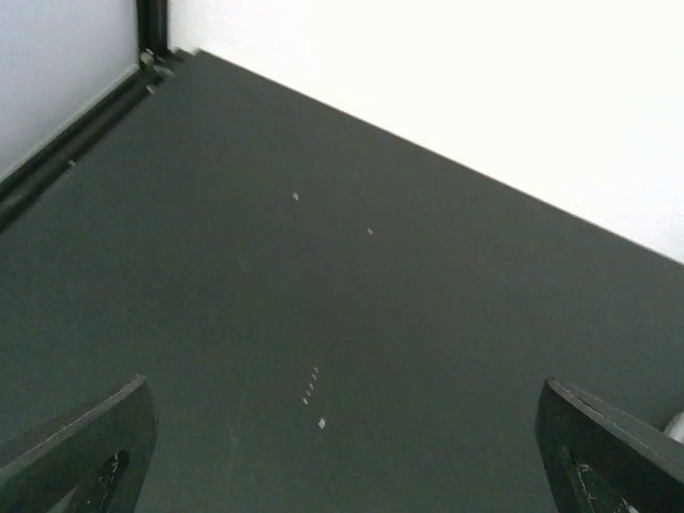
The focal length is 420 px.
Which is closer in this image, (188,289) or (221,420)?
(221,420)

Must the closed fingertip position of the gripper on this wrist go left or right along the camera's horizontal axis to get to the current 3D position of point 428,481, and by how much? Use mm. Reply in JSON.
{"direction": "right", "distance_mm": 64}

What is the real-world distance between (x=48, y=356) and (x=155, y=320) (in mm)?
71

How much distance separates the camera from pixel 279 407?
0.312 m

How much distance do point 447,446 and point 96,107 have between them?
47.2cm

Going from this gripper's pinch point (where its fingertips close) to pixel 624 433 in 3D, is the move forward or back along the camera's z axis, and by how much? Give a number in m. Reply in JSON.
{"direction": "back", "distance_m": 0.028}

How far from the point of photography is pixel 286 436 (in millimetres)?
301

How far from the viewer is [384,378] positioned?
13.91 inches

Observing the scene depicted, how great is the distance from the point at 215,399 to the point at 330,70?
1.351 feet

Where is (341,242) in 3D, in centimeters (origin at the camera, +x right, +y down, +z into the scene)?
(-0.2, -1.8, 42.5)

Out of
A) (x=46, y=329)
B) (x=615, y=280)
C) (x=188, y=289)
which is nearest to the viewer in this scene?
(x=46, y=329)

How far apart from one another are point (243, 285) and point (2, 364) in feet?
0.557

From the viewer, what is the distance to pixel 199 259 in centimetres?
36.2

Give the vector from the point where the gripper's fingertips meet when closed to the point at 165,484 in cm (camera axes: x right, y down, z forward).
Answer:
(-11.3, 10.8, 16.6)

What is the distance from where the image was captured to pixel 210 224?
38.6 cm

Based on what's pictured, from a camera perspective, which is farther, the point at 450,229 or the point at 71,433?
the point at 450,229

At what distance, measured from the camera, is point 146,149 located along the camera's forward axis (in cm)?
41.4

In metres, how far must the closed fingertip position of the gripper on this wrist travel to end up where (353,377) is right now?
0.257

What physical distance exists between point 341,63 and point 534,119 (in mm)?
248

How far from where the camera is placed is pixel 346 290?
0.393 meters

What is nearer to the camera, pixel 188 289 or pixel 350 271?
pixel 188 289

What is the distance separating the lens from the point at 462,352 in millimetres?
395

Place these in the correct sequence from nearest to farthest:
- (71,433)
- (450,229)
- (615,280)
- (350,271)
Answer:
(71,433), (350,271), (450,229), (615,280)

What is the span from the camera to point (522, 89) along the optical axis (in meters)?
0.490

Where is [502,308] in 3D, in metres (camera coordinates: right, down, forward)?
(0.170, 0.051, 0.445)

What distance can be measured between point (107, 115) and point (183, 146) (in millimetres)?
85

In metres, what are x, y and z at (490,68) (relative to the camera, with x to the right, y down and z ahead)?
(0.170, -0.221, 0.482)
